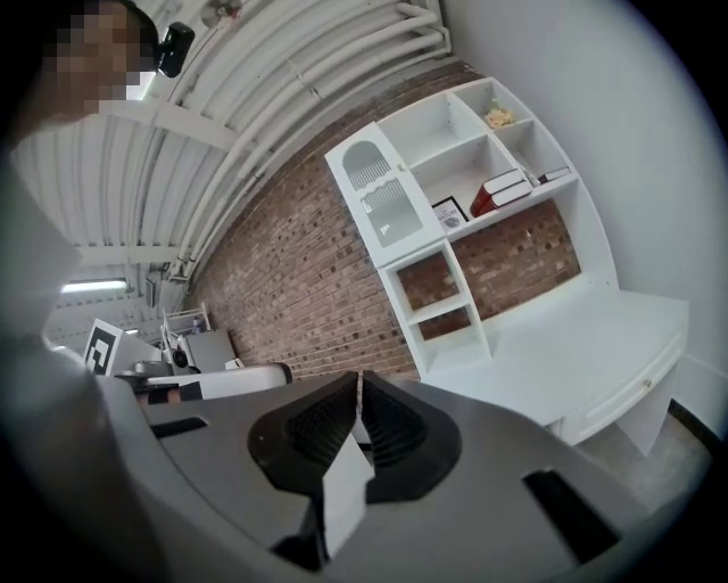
**Question:** Which lies at the greater depth: the surface at column 292, row 206 or the surface at column 425, row 262?
**Answer:** The surface at column 292, row 206.

**Question:** Which lies at the greater depth: the surface at column 279, row 297 or the surface at column 230, row 349?
**Answer:** The surface at column 230, row 349.

**Question:** Which lies at the greater depth: the surface at column 213, row 252 or the surface at column 241, row 366?
**Answer:** The surface at column 213, row 252.

**Question:** I need to know: is the surface at column 273, row 212 over 200 centimetres from the camera? True or false?
**Answer:** False.

**Question:** Straight-line distance, the surface at column 292, row 206 to the surface at column 425, row 262? Use cm.
**Answer:** Approx. 112 centimetres.

**Question:** Please estimate how far the surface at column 213, row 252 lies from the surface at column 241, row 366. Use cm.
**Answer:** Approx. 164 centimetres.

**Question:** distance from the surface at column 279, row 297 to the surface at column 230, row 349? Use cm.
**Answer:** Approx. 115 centimetres.

